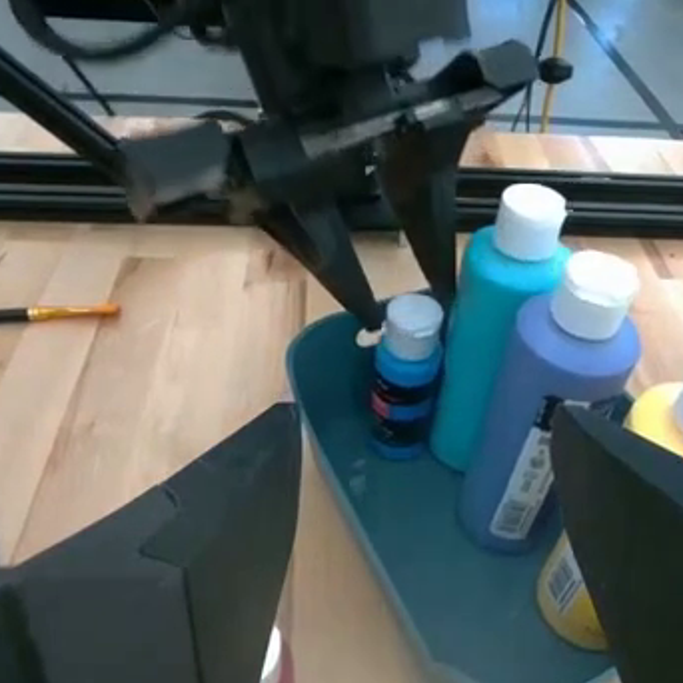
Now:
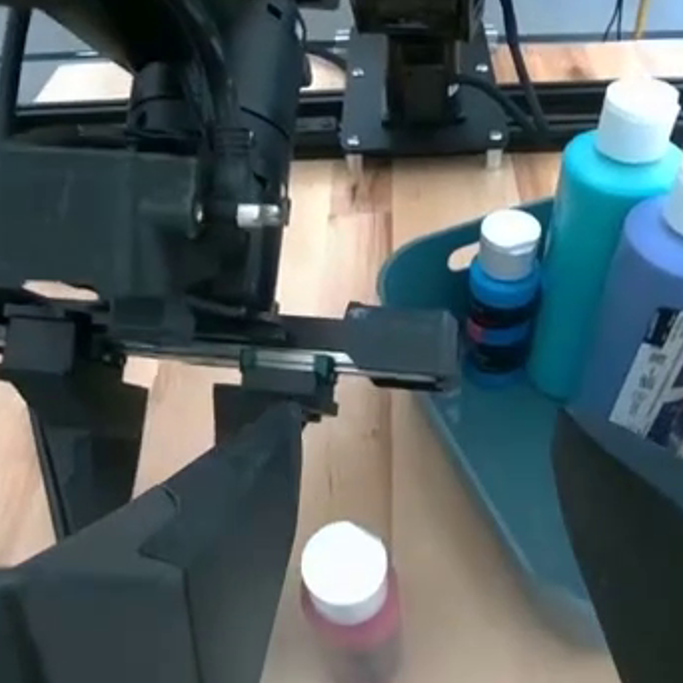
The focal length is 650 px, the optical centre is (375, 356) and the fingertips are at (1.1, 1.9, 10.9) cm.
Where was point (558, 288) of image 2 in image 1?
[457, 371]
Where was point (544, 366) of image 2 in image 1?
[445, 441]
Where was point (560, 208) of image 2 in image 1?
[461, 296]
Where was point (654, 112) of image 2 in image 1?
[544, 218]
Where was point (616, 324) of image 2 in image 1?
[509, 408]
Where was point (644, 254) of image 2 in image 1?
[533, 346]
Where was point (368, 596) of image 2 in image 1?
[267, 675]
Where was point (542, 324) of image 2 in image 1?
[443, 403]
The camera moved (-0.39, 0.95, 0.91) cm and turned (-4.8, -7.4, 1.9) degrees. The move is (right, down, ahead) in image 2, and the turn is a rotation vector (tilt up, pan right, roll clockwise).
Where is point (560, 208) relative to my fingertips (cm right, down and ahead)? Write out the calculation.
Same point in image 1: (461, 296)
Lens distortion: small
With the camera's turn undone = (461, 296) rotated by (4.8, 7.4, -1.9) degrees = (547, 234)
Shift in y = 234 - 208 = 26 px
Pixels from centre = 234 - 356 = -122 px
Depth = (focal length · move down - pixels from centre · move ahead) / shift = (650 · 0.95 - (-122) · 0.91) / 26 = (617.5 - (-111.02)) / 26 = 728.52 / 26 = 28.0 cm
Right of the camera = (x - centre x) · depth / focal length = (560 - 375) · 28.0 / 650 = 8.0 cm
Down from the camera = (y - centre y) · depth / focal length = (208 - 356) · 28.0 / 650 = -6.4 cm
From the fingertips = (right, down, depth) - fingertips = (8.0, -6.4, 28.0) - (1.1, 1.9, 10.9) = (6.9, -8.3, 17.1) cm
Would the fingertips close on that exact spot? no
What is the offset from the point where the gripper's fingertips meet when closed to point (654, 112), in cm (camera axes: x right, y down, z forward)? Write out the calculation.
Same point in image 1: (544, 218)
Lens distortion: small
With the camera's turn undone = (544, 218) rotated by (4.8, 7.4, -1.9) degrees = (636, 145)
Shift in y = 145 - 112 = 33 px
Pixels from centre = 145 - 356 = -211 px
Depth = (focal length · move down - pixels from centre · move ahead) / shift = (650 · 0.95 - (-211) · 0.91) / 33 = (617.5 - (-192.01)) / 33 = 809.51 / 33 = 24.5 cm
Right of the camera = (x - centre x) · depth / focal length = (654 - 375) · 24.5 / 650 = 10.5 cm
Down from the camera = (y - centre y) · depth / focal length = (112 - 356) · 24.5 / 650 = -9.2 cm
From the fingertips = (right, down, depth) - fingertips = (10.5, -9.2, 24.5) - (1.1, 1.9, 10.9) = (9.4, -11.1, 13.6) cm
Would the fingertips close on that exact spot? no
